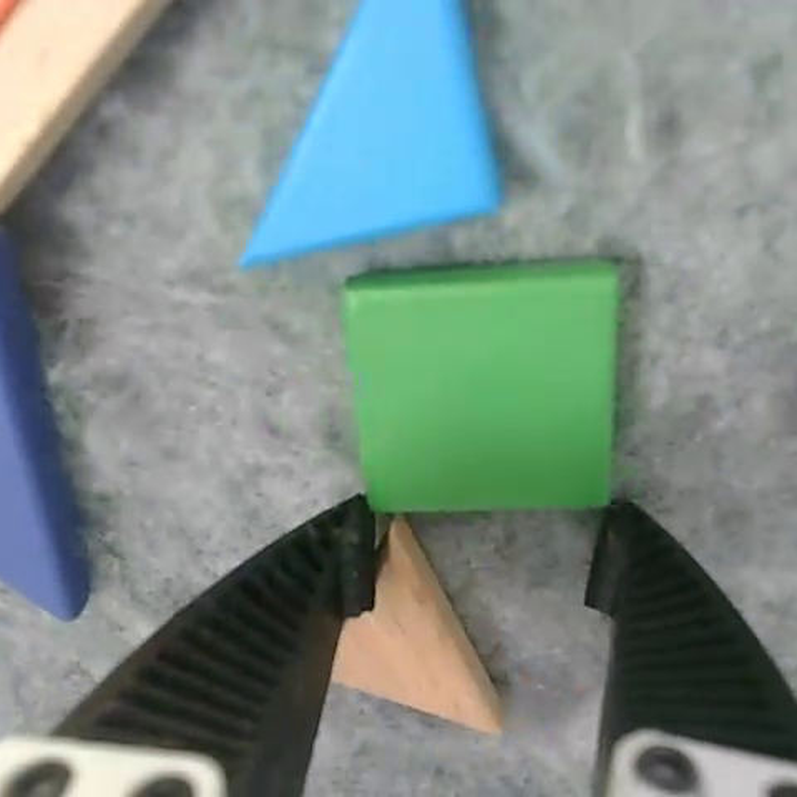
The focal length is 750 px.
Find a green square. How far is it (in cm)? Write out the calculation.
Location: (484, 364)
Endpoints: (354, 390), (613, 383)
Size in the image = √((613 − 354)² + (390 − 383)²) = 259 px
True size ≈ 3.5 cm
Distance = focal length × true size ÷ size in the image = 750 × 3.5 ÷ 259 = 10.1 cm
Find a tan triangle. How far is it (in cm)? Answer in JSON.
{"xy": [405, 651], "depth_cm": 12.8}
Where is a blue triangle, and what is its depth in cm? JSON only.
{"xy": [391, 156], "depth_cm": 8.6}
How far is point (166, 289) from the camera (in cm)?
10.6
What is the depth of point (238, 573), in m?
0.102
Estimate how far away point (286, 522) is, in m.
0.125
